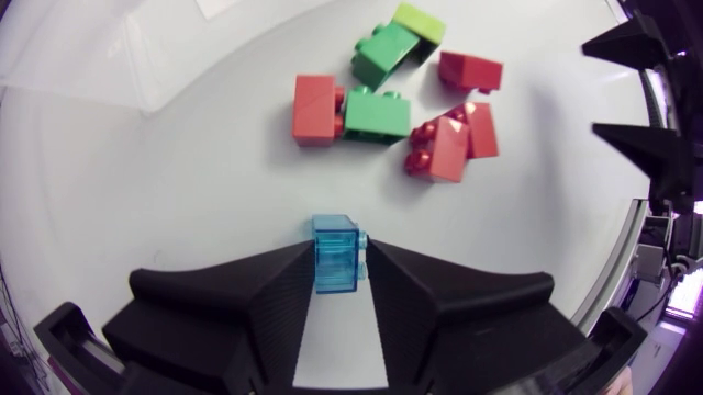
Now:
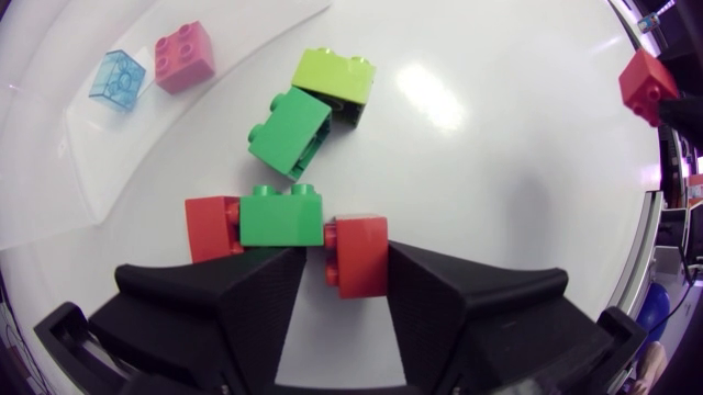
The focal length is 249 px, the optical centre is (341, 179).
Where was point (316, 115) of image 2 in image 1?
[410, 42]
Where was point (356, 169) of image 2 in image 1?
[419, 95]
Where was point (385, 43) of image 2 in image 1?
[443, 16]
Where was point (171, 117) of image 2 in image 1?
[263, 29]
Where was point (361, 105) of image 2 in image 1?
[435, 46]
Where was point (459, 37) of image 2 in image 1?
[495, 26]
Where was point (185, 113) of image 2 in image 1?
[277, 28]
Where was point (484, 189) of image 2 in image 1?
[506, 134]
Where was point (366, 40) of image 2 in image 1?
[430, 10]
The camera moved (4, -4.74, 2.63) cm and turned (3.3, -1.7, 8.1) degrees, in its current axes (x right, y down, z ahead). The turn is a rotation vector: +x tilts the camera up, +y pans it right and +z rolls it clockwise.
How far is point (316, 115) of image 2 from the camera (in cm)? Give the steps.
Same point in image 1: (410, 42)
Lens distortion: too large to triangulate
Depth by eye ≈ 9.3 cm
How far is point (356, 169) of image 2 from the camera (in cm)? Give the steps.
Same point in image 1: (419, 95)
Lens distortion: too large to triangulate
Depth by eye ≈ 12.4 cm
